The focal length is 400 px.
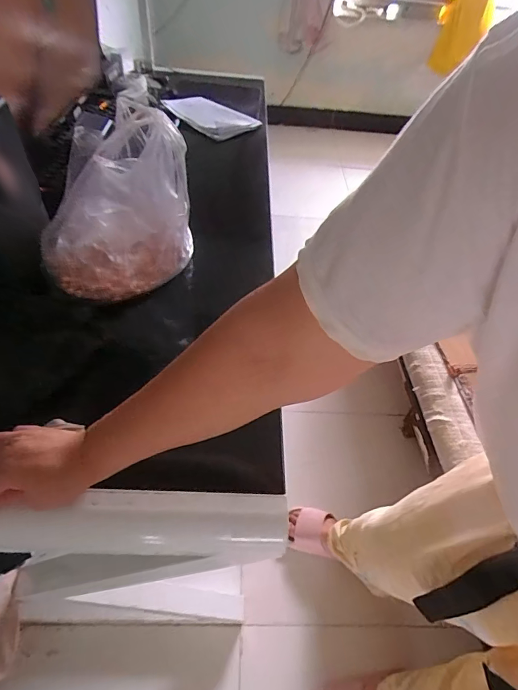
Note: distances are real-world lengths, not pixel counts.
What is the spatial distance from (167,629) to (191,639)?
0.202ft

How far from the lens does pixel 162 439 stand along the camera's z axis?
0.354 meters

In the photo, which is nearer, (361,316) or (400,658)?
(361,316)

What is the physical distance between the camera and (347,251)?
8.86 inches

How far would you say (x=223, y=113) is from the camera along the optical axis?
3.288 feet

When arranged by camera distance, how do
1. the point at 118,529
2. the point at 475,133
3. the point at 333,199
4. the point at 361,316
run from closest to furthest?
the point at 475,133 < the point at 361,316 < the point at 118,529 < the point at 333,199

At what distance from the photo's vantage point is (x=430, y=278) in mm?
203

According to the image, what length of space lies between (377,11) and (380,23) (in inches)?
2.36

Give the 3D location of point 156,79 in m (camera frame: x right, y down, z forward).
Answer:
(-0.289, -0.749, 1.122)

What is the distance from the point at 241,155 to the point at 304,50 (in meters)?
1.595

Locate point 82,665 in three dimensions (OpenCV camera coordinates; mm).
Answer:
(-386, 701, 859)

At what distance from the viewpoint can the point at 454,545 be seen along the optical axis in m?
0.448

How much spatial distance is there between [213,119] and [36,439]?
86.3 centimetres

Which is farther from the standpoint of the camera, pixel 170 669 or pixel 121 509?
pixel 170 669

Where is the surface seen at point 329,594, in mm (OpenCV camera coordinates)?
(176, 626, 992)

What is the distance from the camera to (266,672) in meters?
0.905

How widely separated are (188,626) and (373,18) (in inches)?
111.81

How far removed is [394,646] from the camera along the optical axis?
36.72 inches

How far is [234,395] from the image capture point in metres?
0.326

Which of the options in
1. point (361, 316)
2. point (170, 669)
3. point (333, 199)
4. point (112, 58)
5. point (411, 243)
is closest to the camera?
point (411, 243)

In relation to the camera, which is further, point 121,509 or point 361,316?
point 121,509

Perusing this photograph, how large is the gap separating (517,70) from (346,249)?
101mm

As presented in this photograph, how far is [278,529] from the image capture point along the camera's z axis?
0.410 meters
